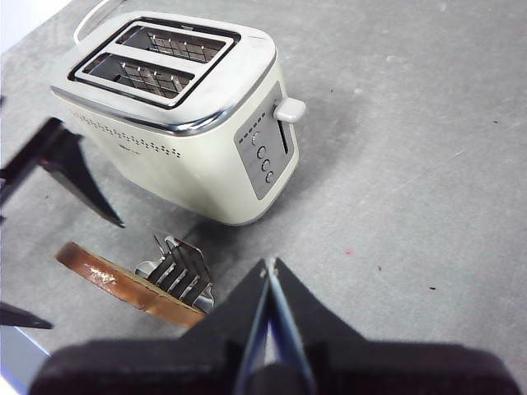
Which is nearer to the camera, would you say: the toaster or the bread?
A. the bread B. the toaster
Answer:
A
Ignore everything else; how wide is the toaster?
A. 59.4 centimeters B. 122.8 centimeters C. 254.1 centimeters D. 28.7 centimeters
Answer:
D
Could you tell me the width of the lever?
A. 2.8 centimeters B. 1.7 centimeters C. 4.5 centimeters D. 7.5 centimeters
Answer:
A
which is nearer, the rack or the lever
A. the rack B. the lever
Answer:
B
